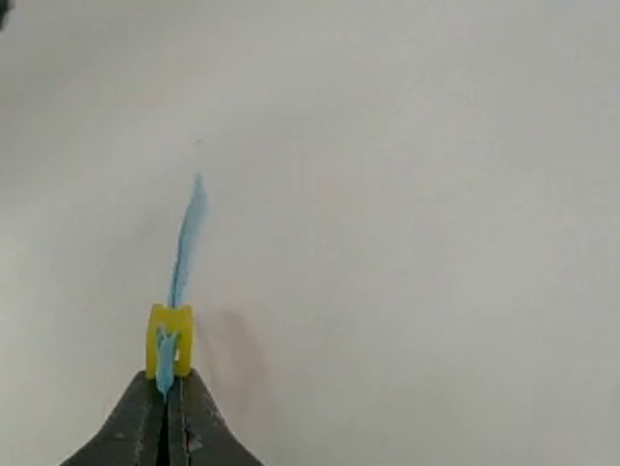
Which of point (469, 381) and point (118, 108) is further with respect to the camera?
point (118, 108)

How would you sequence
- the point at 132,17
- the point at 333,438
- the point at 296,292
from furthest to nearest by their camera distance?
1. the point at 132,17
2. the point at 296,292
3. the point at 333,438

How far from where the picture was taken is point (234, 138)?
485mm

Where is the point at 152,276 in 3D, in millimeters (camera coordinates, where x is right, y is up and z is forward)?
(-88, -24, 439)

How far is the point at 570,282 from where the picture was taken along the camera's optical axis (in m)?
0.475

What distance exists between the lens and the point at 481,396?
43.8cm

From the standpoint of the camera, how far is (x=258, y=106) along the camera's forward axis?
49.7 cm

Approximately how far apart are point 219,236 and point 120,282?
63mm

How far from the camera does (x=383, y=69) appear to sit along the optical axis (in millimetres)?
521

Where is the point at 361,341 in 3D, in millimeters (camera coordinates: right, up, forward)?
(27, -60, 441)

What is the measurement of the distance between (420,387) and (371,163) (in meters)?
0.138

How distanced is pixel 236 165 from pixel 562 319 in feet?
0.669

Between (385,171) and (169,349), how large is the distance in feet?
1.185

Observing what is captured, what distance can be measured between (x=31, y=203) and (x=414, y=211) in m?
0.224

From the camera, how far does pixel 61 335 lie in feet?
1.367

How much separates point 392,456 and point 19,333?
0.686 feet

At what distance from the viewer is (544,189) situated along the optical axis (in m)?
0.499

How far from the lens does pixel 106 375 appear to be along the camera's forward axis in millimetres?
411

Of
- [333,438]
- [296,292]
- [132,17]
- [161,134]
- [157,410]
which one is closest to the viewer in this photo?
[157,410]

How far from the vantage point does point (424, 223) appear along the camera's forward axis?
0.478 meters

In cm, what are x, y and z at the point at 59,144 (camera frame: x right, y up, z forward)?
(-15.1, 5.4, 46.7)

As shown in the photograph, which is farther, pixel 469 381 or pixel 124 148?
pixel 124 148
